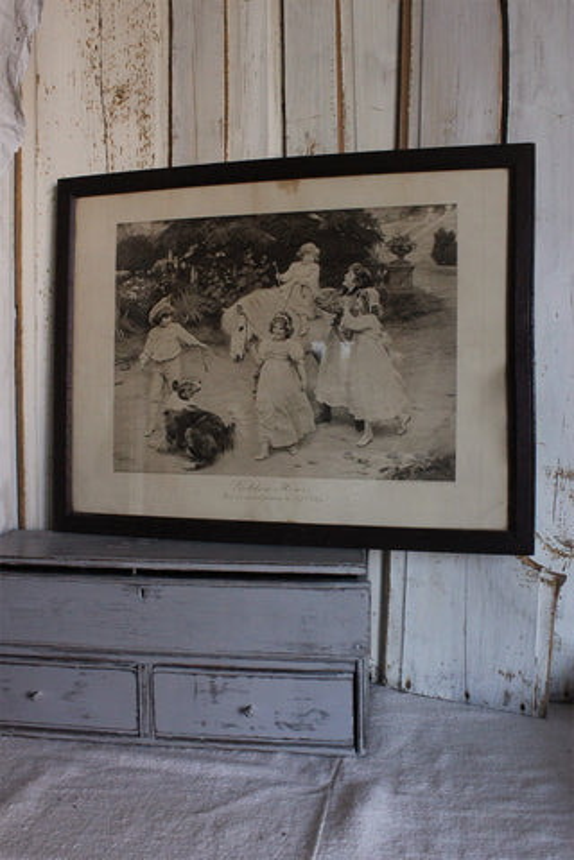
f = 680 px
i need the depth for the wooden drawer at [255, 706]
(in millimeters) 857 mm
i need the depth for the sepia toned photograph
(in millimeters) 952 mm
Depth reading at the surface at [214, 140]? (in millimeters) 994 mm
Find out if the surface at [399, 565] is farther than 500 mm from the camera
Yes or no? Yes
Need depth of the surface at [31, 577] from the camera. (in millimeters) 885 mm
